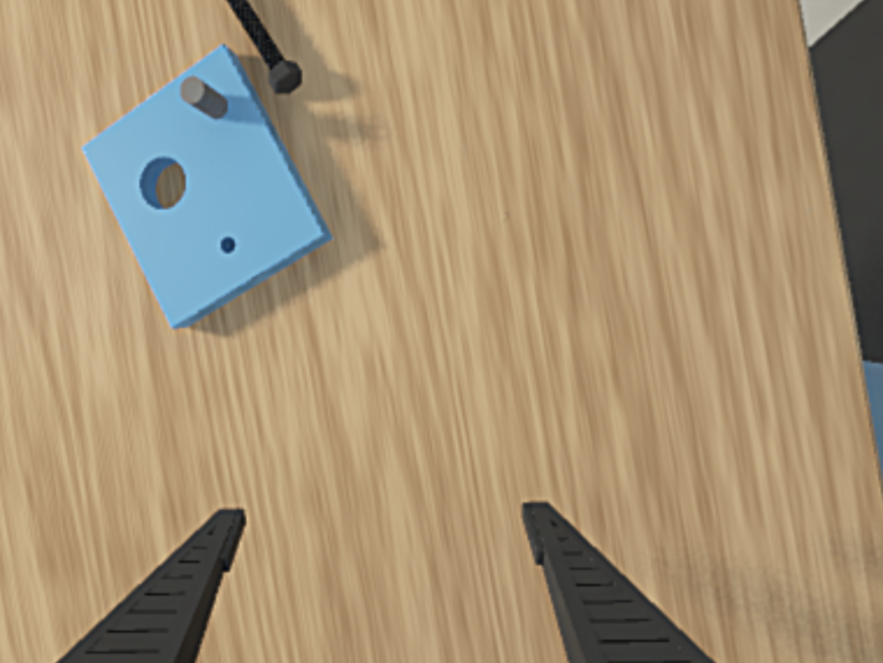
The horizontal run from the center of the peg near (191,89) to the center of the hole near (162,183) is 30mm.
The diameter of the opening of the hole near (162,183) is 17mm.
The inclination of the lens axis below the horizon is 82°.
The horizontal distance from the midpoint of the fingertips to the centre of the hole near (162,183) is 120mm.
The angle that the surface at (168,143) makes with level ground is 0°.
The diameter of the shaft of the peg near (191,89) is 8mm.
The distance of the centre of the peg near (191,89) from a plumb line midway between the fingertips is 127mm.
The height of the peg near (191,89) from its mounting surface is 13mm.
